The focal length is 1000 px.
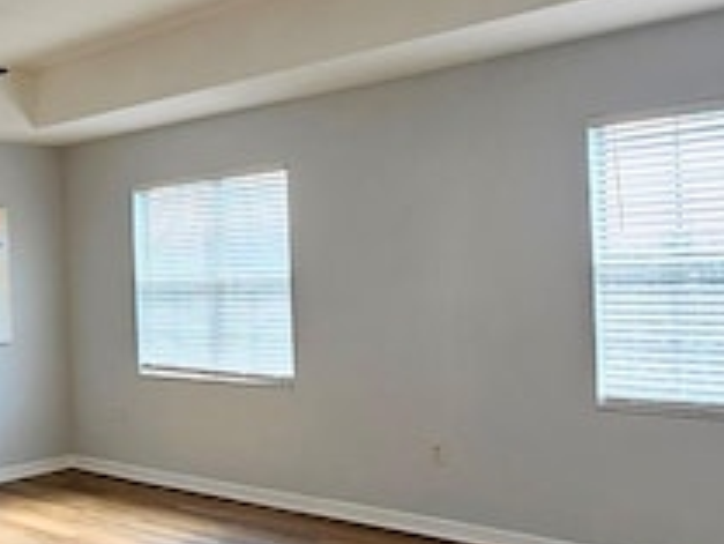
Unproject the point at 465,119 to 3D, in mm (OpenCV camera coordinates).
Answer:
(494, -743, 4927)

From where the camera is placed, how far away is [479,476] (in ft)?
16.3

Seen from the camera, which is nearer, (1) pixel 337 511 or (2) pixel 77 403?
(1) pixel 337 511

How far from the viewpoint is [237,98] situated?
5.53 meters

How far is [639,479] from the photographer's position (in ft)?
14.5

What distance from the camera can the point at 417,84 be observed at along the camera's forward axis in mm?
5105

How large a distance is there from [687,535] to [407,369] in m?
1.59

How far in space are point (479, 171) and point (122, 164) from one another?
2842 mm

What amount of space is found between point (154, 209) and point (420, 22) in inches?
114

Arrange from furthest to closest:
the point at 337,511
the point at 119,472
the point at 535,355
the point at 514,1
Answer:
the point at 119,472
the point at 337,511
the point at 535,355
the point at 514,1

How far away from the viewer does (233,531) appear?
5.29m

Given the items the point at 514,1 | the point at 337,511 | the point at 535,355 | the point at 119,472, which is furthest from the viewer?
the point at 119,472

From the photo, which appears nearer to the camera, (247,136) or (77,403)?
(247,136)

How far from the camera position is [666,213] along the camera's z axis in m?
4.33

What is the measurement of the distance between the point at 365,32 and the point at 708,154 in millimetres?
1544

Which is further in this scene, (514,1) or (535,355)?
(535,355)

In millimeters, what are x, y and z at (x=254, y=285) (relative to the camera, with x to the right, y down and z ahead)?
(-661, 83, 6029)

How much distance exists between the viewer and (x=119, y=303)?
6799 millimetres

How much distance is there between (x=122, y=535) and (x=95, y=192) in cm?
263

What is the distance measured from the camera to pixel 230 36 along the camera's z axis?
198 inches

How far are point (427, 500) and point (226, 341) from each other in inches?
67.9

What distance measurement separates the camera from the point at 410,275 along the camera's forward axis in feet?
17.0

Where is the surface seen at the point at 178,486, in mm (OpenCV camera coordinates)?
(-1198, 1386, 6414)
